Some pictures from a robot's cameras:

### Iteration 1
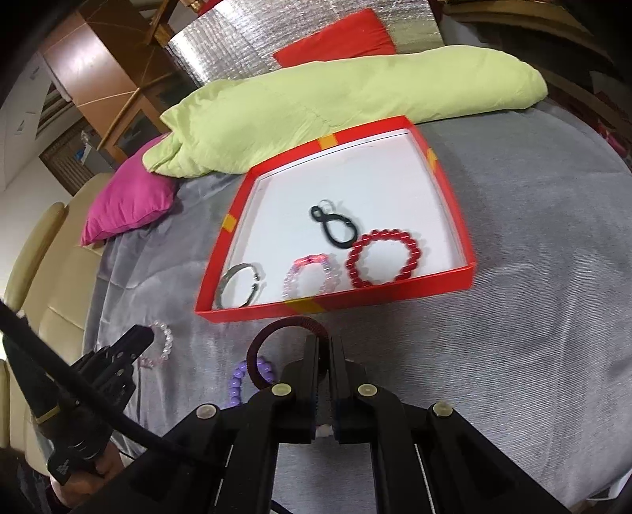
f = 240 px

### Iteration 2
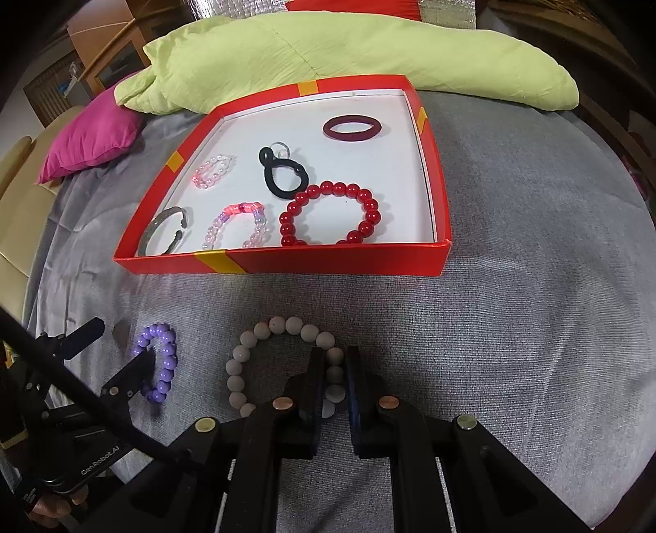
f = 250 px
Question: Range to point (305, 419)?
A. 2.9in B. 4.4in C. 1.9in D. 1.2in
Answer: A

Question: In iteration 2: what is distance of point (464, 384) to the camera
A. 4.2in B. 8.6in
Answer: A

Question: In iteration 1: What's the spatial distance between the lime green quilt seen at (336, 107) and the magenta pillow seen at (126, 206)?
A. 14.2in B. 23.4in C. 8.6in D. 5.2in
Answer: B

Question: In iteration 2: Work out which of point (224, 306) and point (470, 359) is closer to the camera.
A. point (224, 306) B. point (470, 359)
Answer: B

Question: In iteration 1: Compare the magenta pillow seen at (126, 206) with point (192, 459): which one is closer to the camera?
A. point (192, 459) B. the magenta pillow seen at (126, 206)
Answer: A

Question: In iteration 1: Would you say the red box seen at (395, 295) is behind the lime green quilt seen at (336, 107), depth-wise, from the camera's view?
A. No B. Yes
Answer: A

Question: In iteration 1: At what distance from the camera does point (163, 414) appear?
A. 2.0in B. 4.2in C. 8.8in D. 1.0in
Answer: C

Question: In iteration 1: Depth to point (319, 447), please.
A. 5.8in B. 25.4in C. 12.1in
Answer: A

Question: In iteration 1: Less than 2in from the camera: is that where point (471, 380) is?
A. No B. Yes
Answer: A

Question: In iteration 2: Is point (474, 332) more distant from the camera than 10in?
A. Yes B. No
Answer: B

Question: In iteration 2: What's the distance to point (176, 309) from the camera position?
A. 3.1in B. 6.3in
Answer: B

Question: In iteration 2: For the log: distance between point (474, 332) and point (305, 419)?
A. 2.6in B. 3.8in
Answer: B

